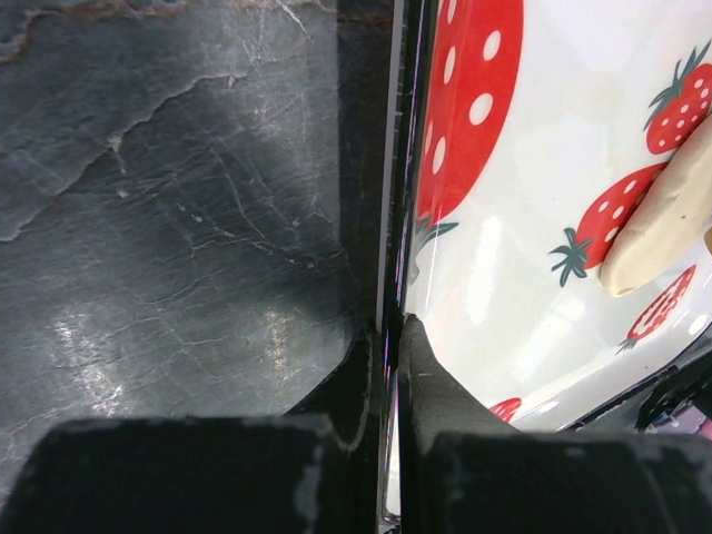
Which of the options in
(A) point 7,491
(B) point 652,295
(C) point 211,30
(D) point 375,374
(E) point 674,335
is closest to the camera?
(C) point 211,30

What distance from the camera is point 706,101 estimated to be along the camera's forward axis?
0.526 ft

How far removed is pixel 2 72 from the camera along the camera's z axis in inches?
2.91

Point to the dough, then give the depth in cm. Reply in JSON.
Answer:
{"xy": [686, 187], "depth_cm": 17.5}

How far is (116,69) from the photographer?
7.9 centimetres

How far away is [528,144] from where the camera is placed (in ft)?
0.432

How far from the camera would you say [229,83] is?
0.088m

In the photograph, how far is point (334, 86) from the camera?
98 millimetres

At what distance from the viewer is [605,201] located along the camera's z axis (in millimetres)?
170

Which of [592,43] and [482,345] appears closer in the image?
[592,43]

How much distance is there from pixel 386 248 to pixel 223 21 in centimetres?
6.8

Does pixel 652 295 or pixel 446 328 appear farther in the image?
pixel 652 295

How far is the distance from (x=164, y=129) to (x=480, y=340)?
0.470 ft

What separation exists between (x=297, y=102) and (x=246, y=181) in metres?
0.019

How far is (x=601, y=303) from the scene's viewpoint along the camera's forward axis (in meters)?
0.229

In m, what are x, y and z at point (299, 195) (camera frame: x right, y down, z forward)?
(-0.012, -0.016, 0.110)

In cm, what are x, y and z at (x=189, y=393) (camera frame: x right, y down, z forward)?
(-4.4, 3.4, 13.4)

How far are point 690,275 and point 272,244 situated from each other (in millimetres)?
271
